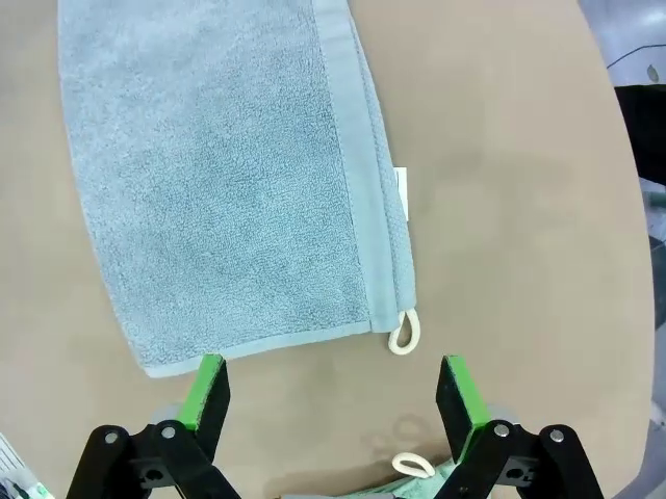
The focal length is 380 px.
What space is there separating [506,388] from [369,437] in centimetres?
10.2

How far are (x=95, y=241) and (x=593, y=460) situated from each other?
46.3cm

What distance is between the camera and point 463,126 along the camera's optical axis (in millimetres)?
198

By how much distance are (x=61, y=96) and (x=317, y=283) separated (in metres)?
0.200

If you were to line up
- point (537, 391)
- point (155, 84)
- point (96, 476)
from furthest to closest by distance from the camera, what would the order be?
point (537, 391), point (155, 84), point (96, 476)

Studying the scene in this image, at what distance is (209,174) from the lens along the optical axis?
0.193 m

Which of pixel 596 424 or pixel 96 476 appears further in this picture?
pixel 596 424

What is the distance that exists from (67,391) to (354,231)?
0.779 ft

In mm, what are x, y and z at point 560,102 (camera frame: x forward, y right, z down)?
(199, 146, -100)

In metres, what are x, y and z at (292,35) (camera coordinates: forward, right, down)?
(0.181, -0.023, -0.120)

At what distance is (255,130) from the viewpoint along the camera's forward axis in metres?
0.191

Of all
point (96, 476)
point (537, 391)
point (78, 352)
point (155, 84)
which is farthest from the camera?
point (537, 391)

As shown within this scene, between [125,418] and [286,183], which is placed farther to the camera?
[125,418]

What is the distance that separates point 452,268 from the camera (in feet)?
0.706

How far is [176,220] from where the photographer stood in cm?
19.7

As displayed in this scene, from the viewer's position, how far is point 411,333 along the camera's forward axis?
0.222 meters

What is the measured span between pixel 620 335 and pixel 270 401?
0.909 ft

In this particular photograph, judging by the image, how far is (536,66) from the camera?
0.193m

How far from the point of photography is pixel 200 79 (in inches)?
7.17

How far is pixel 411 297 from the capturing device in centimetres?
21.6

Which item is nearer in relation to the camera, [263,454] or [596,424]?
[263,454]

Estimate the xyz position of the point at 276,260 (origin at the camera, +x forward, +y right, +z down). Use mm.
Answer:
(206, -32, 2)

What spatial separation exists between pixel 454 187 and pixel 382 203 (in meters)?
0.043
